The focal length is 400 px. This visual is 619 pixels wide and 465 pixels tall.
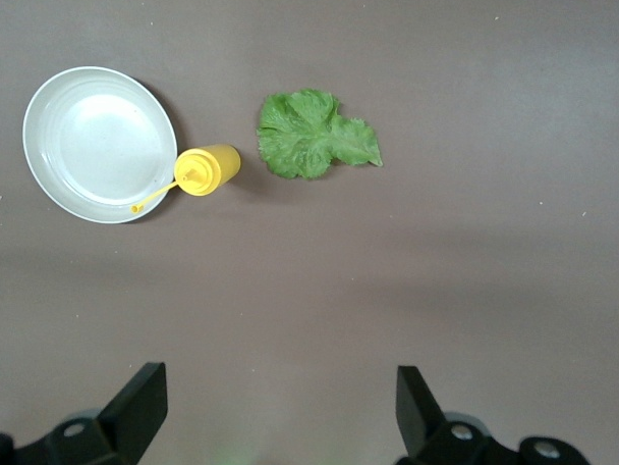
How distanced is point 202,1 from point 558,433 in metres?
0.832

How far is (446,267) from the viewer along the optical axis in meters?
0.568

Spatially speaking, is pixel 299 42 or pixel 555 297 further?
pixel 555 297

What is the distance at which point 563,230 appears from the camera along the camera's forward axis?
553mm

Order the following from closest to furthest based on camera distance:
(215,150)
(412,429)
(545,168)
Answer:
(412,429) < (215,150) < (545,168)

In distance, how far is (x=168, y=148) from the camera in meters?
0.514

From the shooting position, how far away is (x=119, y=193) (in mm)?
537

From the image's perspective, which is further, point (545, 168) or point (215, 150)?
point (545, 168)

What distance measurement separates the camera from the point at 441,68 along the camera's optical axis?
19.73 inches

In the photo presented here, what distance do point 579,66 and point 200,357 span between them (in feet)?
2.182

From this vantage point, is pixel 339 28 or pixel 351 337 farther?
pixel 351 337

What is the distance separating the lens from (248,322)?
59.2 cm

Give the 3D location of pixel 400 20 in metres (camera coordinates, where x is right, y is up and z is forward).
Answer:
(0.114, 0.264, 0.488)

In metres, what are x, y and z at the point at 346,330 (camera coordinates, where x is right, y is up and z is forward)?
(0.056, -0.148, 0.594)

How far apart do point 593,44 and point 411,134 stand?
0.820ft

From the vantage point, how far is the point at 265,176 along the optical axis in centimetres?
53.8

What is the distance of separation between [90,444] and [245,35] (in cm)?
49.5

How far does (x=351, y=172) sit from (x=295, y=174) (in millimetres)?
76

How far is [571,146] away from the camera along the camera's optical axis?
52.4 centimetres

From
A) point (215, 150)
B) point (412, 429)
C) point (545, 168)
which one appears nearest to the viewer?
point (412, 429)

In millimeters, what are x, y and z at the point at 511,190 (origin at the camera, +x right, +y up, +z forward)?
(279, 58, 540)

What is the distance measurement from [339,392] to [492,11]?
1.878 feet

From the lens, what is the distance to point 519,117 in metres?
0.515
